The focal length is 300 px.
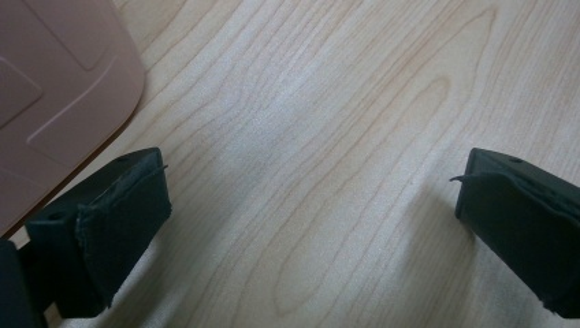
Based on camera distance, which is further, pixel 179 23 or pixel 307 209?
pixel 179 23

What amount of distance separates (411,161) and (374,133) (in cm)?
1.7

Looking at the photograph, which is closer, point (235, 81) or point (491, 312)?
point (491, 312)

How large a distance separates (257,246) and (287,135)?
0.132 feet

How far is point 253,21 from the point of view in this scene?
12.7 centimetres

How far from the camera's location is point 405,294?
0.294 feet

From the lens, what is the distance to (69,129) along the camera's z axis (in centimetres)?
8.6

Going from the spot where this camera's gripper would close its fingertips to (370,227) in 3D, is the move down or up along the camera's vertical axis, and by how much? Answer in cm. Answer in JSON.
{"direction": "down", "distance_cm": 1.9}

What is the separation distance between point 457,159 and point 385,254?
0.146 ft

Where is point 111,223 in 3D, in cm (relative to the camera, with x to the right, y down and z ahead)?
(-3.7, 1.2, 6.1)

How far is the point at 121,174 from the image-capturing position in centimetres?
6.7

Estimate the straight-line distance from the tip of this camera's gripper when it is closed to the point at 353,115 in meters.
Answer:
0.025

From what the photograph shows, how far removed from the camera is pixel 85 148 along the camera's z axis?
0.096 m

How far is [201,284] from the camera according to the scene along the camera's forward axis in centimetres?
9.0

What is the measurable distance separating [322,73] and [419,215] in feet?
0.212

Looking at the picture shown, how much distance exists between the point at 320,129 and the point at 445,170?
46 mm

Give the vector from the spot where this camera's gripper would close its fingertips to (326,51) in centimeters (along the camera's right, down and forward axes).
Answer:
(0.5, -4.9, 1.2)

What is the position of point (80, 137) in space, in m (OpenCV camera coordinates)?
(-0.065, -0.008, 0.091)

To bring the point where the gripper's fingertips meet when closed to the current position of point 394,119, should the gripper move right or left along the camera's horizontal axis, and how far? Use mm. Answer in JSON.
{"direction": "right", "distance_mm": 29}

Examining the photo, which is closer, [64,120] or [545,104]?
[64,120]

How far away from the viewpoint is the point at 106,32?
0.081m

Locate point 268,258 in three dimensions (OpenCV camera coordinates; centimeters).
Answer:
(-0.7, 3.0, 9.3)

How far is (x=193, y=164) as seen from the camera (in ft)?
0.340

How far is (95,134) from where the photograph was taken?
9.6cm

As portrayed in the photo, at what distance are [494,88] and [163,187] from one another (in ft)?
0.417
